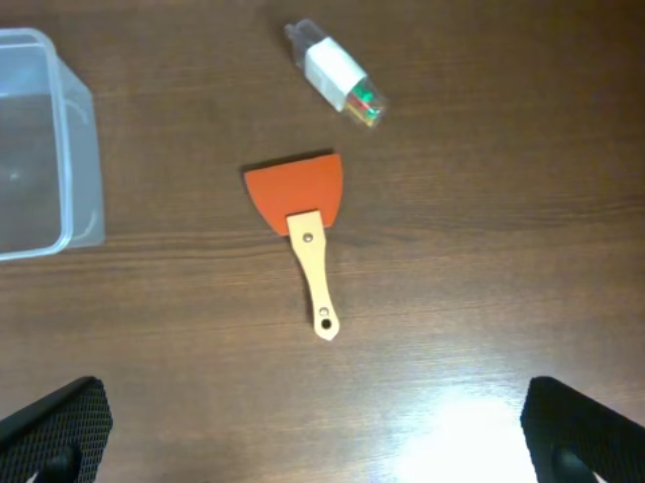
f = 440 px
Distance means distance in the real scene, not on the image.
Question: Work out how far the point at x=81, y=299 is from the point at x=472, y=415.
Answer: 419mm.

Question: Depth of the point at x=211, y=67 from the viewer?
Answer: 454mm.

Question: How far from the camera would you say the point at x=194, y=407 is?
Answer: 437mm.

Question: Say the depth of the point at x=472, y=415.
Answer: 458mm.

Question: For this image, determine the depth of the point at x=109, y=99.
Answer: 444mm.

